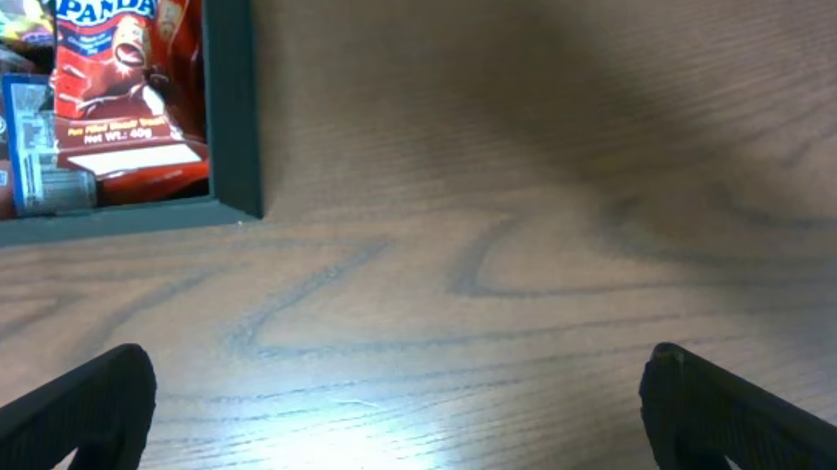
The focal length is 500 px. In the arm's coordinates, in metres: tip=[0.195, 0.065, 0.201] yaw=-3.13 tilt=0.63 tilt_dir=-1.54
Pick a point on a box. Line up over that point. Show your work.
Box: at (231, 204)
Where the gripper would land: (402, 328)
Error right in the picture ≈ -0.087 m
Error up in the picture ≈ 0.064 m
Picture right, in the arm's axes = (cos(yaw), sin(yaw)) = (cos(-3.13), sin(-3.13)) = (-1.000, -0.012)
Picture up, in the arm's axes = (-sin(yaw), cos(yaw)) = (0.012, -1.000)
Move = error right × picture right + error up × picture up = -0.087 × (-1.000, -0.012) + 0.064 × (0.012, -1.000) = (0.088, -0.063) m
New position = tip + move = (0.195, 0.065) + (0.088, -0.063) = (0.283, 0.002) m
Length of the move = √(0.088² + (-0.063)²) = 0.108 m
Lined up before moving (within 0.02 m)? 0.108 ≥ 0.02, so no
